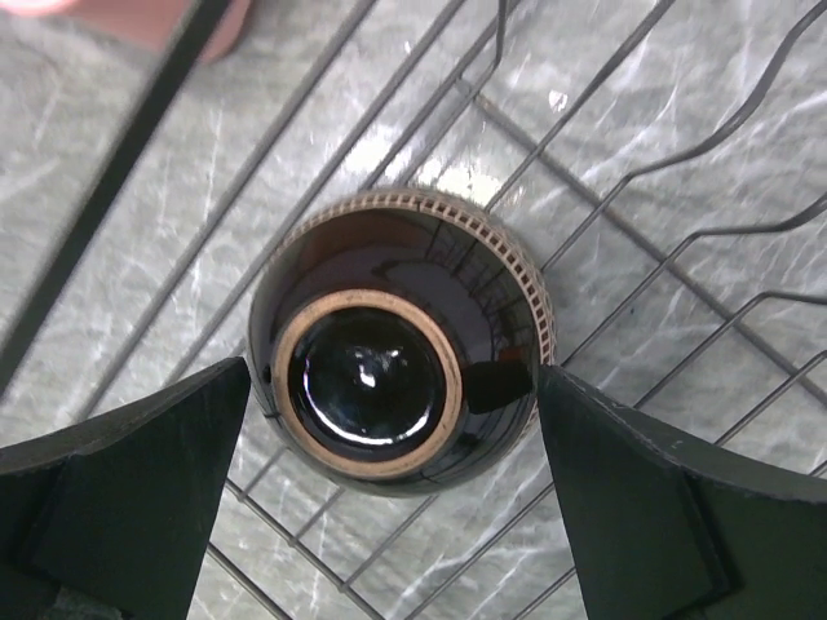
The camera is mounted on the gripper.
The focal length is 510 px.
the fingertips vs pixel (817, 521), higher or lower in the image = higher
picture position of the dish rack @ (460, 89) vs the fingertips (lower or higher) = higher
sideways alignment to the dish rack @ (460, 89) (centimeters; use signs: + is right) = +2.4
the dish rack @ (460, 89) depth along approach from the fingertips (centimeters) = 11.8
